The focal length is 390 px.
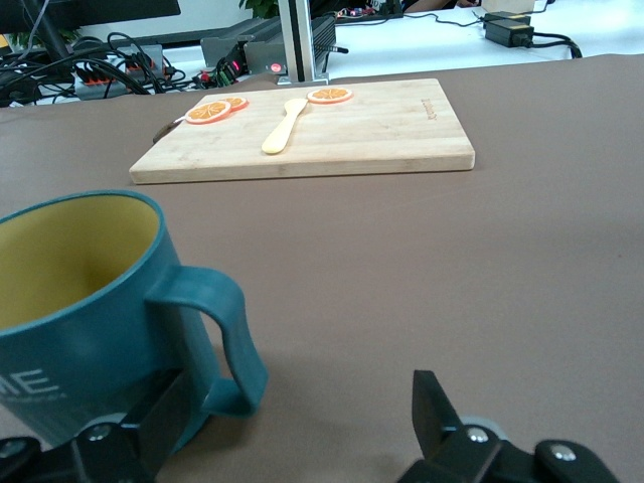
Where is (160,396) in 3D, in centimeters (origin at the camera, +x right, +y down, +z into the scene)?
(-5.5, 5.1, 13.0)

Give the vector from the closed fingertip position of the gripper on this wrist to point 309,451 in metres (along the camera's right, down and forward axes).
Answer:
(0.004, 0.027, 0.005)

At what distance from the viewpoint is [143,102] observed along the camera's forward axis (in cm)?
62.8

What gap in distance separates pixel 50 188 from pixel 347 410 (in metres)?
0.398

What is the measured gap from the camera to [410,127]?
40.1cm

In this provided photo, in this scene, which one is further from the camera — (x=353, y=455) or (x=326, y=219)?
(x=326, y=219)

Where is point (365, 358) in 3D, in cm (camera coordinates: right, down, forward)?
(2.1, 5.9, 20.5)

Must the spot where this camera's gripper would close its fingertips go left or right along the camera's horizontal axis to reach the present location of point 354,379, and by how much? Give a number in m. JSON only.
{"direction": "right", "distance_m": 0.025}

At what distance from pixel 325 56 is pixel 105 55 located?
413 millimetres

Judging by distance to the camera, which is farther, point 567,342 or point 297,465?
point 567,342

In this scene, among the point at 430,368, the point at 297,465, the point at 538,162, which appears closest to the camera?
the point at 297,465

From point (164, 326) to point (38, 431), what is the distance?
0.061 meters

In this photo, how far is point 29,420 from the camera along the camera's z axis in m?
0.137

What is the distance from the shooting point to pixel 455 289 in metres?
0.238

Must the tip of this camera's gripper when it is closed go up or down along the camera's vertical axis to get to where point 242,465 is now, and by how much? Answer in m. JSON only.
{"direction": "down", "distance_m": 0.032}

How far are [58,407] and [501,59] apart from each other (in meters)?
0.757

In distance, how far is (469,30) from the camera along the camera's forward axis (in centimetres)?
88.3

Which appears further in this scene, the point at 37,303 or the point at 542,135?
the point at 542,135

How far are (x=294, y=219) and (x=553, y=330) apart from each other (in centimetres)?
19.5

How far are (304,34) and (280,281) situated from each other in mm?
449

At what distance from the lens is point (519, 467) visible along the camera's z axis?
0.329ft

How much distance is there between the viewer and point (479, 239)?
273 millimetres

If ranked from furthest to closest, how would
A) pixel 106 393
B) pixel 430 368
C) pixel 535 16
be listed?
pixel 535 16
pixel 430 368
pixel 106 393

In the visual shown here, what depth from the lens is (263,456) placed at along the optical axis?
16.9cm

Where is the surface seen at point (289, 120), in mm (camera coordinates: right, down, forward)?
(-40, -140, 436)

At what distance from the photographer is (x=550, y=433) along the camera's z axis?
0.165 metres

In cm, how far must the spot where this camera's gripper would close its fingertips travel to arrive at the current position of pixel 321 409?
2.7
